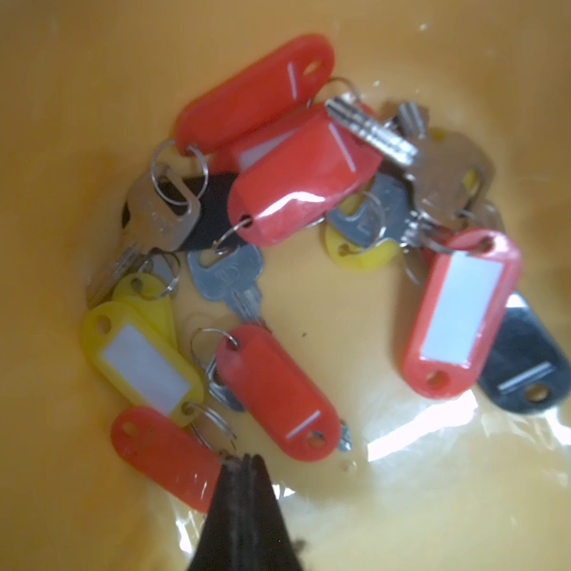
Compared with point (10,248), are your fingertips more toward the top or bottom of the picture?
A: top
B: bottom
B
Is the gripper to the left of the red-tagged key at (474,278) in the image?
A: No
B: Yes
B
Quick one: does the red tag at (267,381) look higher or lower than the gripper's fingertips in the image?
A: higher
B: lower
A
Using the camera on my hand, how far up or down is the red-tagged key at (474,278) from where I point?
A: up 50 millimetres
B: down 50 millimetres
A
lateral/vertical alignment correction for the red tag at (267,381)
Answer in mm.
Right 8 millimetres, up 16 millimetres.
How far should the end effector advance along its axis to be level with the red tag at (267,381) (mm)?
17 millimetres.
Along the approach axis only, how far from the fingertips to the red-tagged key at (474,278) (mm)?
18 millimetres.
